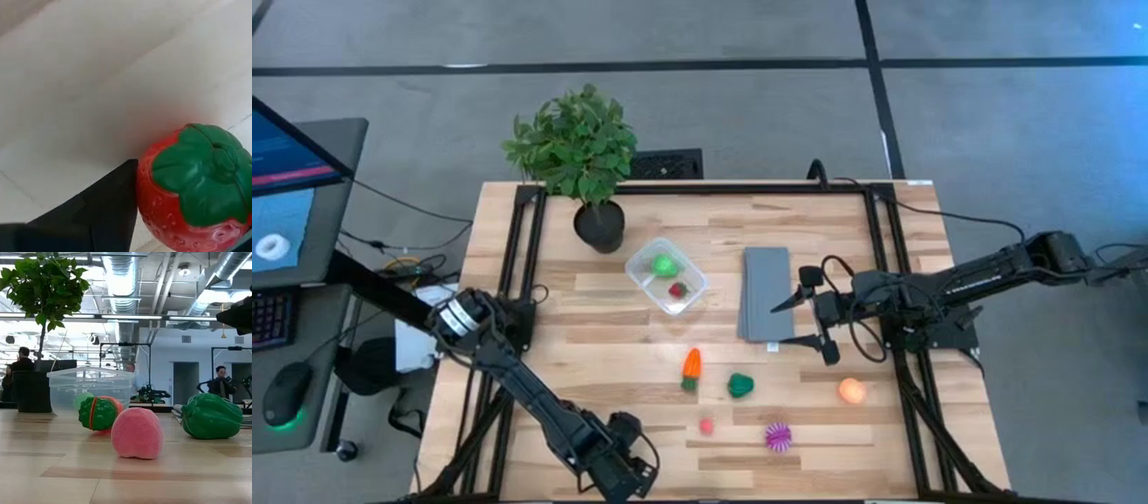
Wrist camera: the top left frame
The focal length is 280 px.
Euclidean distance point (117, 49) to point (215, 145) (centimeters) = 4.6
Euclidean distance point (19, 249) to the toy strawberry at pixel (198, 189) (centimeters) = 5.8
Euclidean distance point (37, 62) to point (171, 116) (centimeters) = 5.0
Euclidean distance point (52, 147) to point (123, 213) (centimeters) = 3.8
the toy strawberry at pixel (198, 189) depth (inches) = 3.3
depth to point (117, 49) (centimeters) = 9.2
